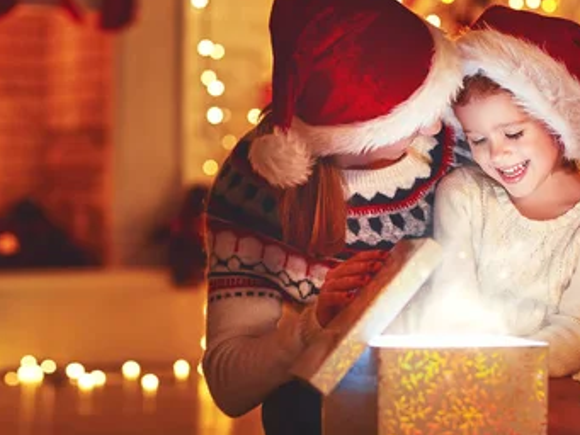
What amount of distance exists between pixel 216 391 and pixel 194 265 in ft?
8.68

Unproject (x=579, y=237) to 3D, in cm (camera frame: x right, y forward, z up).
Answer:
(38, 234, -3)

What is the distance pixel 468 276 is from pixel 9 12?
2847mm

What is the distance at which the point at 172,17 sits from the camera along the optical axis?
5.33m

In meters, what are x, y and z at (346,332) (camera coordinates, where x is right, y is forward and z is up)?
(0.07, 2.12, -0.14)

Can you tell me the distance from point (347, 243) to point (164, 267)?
115 inches

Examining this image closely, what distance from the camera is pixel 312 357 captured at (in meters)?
2.13

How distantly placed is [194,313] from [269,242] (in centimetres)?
267

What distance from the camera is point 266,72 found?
212 inches

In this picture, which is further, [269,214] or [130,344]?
[130,344]

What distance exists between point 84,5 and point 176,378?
4.33ft

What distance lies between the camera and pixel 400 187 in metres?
2.42

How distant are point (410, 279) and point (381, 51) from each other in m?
0.35

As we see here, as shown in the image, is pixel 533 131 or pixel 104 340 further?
pixel 104 340

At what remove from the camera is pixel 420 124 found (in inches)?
92.8

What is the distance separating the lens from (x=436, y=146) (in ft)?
8.03

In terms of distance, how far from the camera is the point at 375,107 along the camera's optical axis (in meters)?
2.34

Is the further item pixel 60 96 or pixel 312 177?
pixel 60 96

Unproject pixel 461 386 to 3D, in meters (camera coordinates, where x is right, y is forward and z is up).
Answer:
(0.21, 2.19, -0.21)

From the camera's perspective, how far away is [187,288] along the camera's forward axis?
16.6 ft

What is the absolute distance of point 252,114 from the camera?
512 cm
